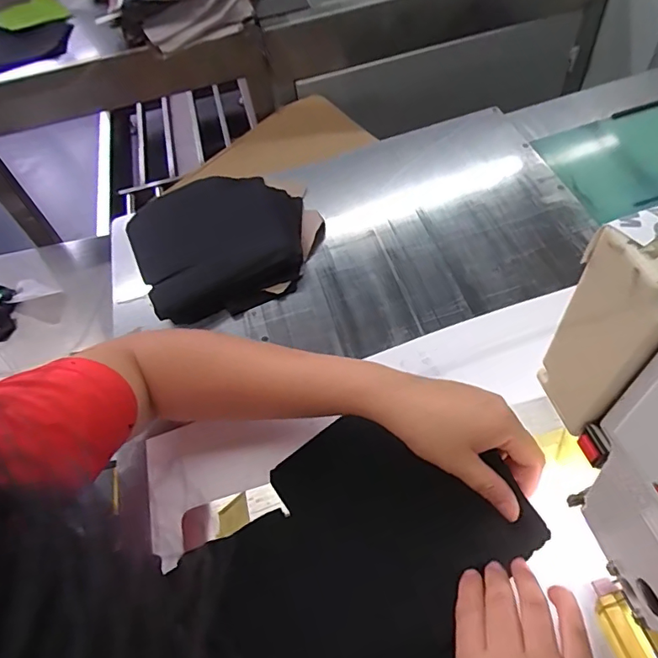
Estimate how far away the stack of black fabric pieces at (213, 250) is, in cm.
55.6
